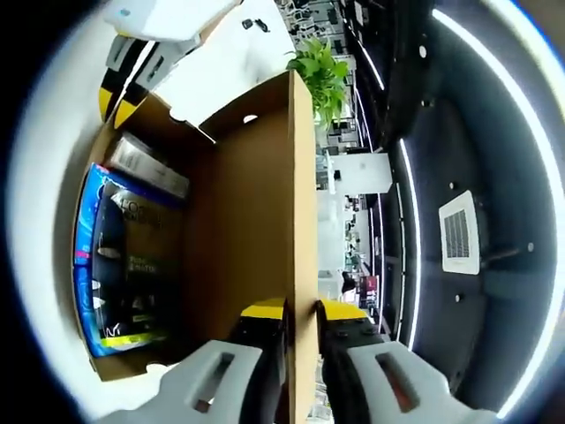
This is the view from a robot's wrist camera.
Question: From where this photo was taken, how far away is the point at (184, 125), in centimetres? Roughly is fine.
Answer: Approx. 19 cm.

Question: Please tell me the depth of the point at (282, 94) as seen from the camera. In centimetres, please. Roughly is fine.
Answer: Approx. 17 cm.

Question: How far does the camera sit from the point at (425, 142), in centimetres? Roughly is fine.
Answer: Approx. 279 cm.

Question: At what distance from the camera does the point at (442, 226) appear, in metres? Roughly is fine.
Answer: Approx. 2.23 m.

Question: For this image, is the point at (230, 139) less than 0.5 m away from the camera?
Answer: Yes.

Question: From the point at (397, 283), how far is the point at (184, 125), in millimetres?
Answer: Approx. 5933 mm.

